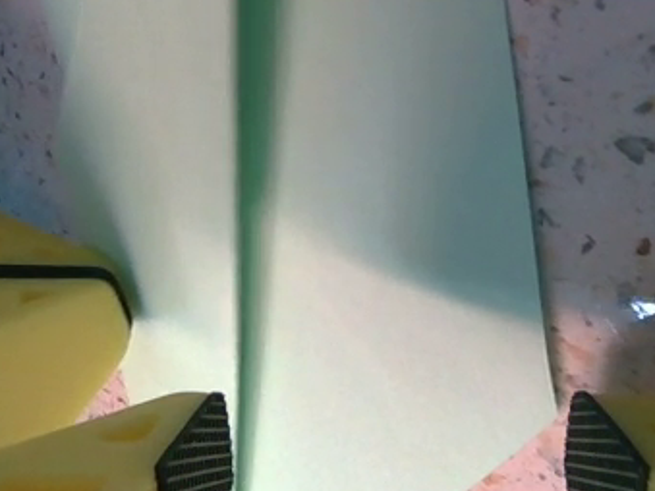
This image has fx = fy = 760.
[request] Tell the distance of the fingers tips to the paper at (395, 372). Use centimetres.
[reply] 2.4
